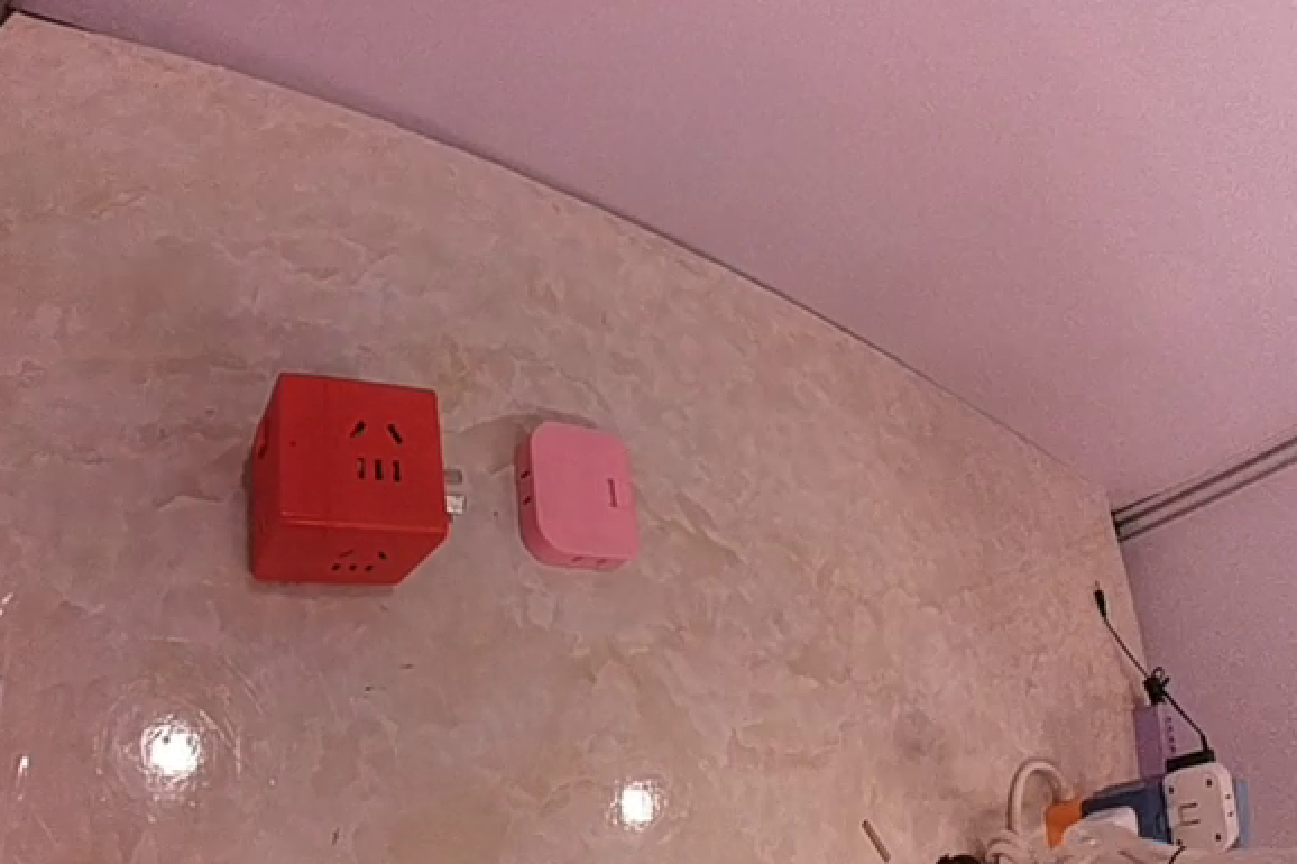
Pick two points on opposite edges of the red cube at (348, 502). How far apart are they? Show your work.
Real span: about 7.4 cm
Opposite edges: (348, 380), (348, 582)
Span in the image = 582 - 380 = 202 px
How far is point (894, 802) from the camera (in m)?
0.42
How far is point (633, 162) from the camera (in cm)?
44.6
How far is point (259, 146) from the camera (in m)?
0.35
